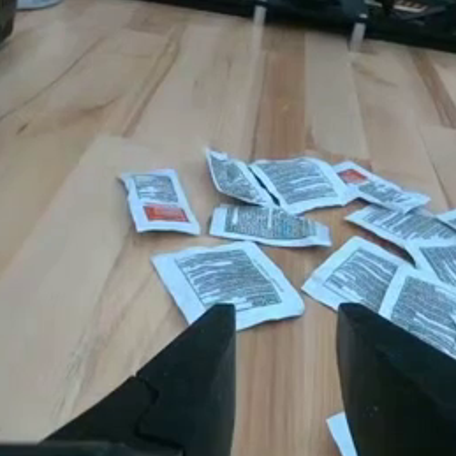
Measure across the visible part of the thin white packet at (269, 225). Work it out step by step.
Actual span ≈ 6.1 cm
Opposite edges: (212, 220), (328, 232)
Span in the image = sqrt((328 - 212)^2 + (232 - 220)^2) = 117 px
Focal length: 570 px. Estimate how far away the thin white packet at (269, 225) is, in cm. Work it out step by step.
Distance = focal length * actual span / span in the image = 570 * 6.1 / 117 = 29.7 cm
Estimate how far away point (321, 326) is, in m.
0.24
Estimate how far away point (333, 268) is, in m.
0.28
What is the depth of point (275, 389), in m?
0.21
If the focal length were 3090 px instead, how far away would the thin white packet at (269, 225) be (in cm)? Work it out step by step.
Distance = focal length * actual span / span in the image = 3090 * 6.1 / 117 = 161.1 cm
